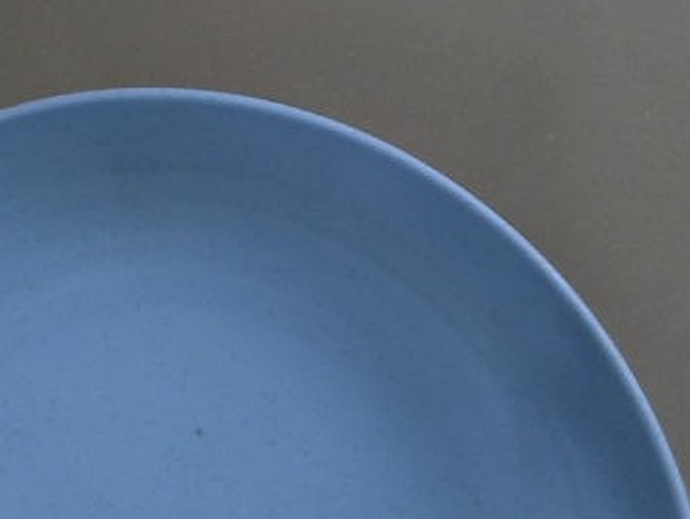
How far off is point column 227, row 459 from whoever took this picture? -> 8.3 inches.
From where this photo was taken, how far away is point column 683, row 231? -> 8.5 inches.
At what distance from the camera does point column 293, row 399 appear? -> 8.4 inches.
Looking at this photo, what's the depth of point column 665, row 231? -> 8.5 inches.
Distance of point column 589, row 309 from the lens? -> 8.4 inches.
